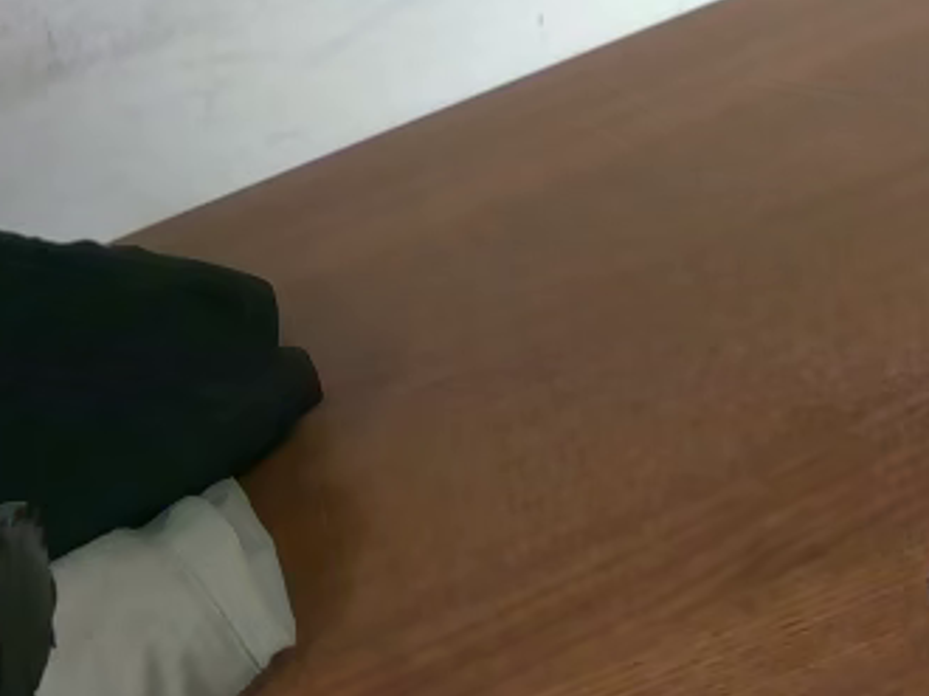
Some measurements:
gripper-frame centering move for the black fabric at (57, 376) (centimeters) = left: 18.1, down: 14.6
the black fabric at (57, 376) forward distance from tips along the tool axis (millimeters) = 233
